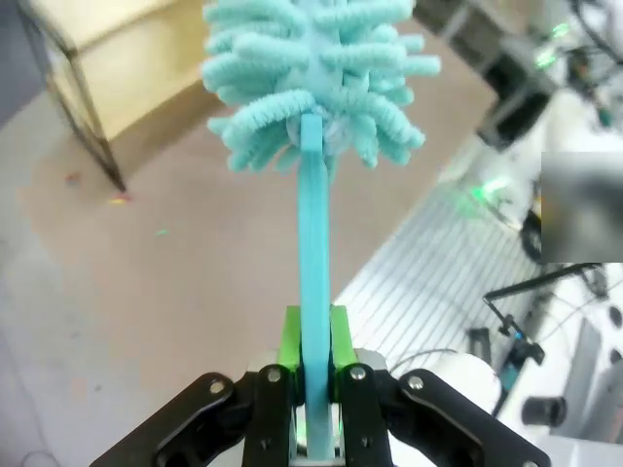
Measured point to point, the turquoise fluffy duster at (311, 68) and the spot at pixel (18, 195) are 67 centimetres apart.
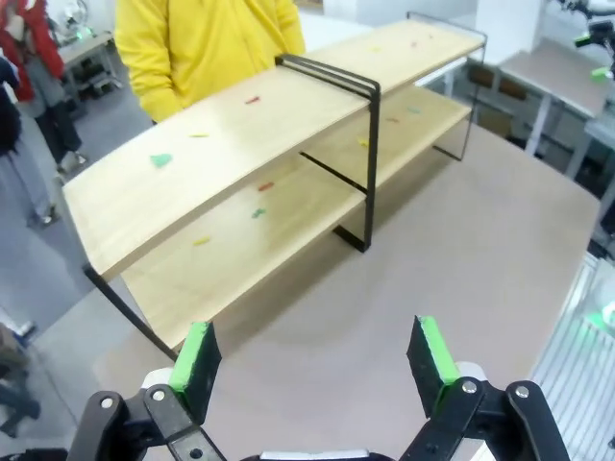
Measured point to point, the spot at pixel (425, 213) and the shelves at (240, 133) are 52 centimetres apart.
